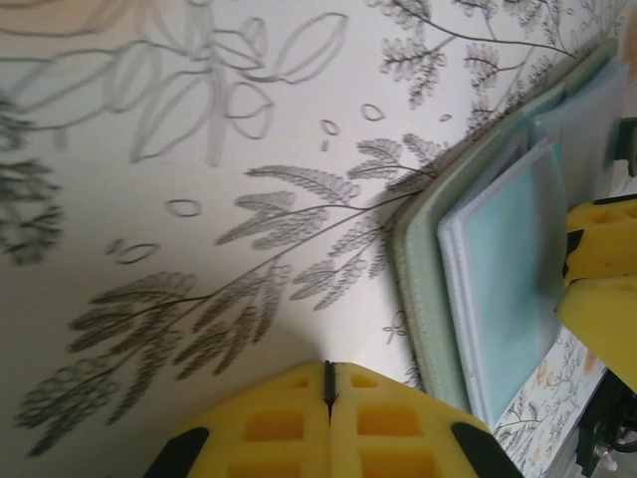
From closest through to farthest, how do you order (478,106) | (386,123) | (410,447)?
(410,447)
(386,123)
(478,106)

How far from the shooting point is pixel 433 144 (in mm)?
105

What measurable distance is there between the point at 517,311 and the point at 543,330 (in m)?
0.030

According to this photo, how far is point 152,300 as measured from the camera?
6.4 cm

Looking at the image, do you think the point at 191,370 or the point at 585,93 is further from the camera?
the point at 585,93

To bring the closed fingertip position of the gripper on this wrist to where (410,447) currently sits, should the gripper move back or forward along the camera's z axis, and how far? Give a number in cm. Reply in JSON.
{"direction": "back", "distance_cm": 3.7}

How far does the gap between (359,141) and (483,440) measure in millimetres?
62

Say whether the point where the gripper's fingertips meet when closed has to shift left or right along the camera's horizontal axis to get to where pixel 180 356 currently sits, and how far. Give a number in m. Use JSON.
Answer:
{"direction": "left", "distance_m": 0.027}

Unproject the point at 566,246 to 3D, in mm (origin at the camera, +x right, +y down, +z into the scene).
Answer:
(96, 3, 150)

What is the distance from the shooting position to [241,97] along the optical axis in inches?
2.64

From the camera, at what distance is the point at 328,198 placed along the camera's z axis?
3.35 inches

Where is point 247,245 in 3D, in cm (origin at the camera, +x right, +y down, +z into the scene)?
(-1.4, 0.1, 7.4)

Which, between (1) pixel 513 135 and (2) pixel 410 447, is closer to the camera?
(2) pixel 410 447

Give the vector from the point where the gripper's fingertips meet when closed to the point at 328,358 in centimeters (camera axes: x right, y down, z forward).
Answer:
(0.0, -0.5, 0.2)

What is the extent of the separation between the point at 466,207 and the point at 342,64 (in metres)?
0.050

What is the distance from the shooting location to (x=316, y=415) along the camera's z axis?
0.217 ft

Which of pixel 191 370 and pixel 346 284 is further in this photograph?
pixel 346 284

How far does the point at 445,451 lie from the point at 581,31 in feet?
0.567

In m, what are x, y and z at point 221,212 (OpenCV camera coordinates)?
(-0.018, -0.005, 0.069)

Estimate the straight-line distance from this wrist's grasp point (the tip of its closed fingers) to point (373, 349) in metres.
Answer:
0.019

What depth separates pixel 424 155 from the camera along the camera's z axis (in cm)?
10.4

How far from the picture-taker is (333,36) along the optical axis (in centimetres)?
7.7

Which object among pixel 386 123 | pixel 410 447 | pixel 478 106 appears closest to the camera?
pixel 410 447

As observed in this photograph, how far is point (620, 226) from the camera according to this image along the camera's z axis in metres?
0.141

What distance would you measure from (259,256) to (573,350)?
251 mm

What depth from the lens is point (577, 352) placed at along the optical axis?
252mm

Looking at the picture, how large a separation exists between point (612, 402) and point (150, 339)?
40.1cm
